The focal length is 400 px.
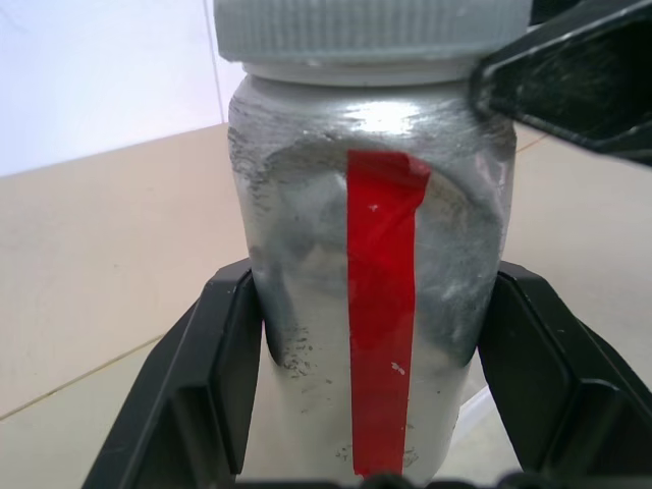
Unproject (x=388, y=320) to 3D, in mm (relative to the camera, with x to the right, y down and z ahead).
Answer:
(11, 13, 68)

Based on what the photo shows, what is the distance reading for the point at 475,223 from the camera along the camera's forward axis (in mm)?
63

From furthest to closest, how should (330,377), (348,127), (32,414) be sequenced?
(32,414)
(330,377)
(348,127)

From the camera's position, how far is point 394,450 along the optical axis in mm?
86

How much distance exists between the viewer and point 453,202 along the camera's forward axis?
6.0 cm

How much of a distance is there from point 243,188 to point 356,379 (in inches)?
1.61

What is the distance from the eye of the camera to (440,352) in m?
0.075

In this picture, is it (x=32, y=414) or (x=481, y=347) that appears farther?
(x=32, y=414)

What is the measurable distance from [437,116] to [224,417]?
57 mm

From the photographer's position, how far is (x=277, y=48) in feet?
0.180

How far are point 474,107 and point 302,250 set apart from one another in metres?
0.034

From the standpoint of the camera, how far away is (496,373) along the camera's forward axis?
8.3 centimetres

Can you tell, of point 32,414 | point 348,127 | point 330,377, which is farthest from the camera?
point 32,414

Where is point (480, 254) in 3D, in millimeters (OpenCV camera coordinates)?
(26, 1, 66)

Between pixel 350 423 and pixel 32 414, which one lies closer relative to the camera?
pixel 350 423

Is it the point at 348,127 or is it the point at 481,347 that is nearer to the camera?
the point at 348,127

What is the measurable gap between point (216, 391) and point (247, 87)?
0.048m

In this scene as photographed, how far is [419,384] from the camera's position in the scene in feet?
0.254

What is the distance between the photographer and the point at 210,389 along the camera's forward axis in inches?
2.37

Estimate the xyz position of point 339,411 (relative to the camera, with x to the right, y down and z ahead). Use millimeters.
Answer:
(3, 34, 82)

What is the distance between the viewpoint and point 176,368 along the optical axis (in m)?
0.062
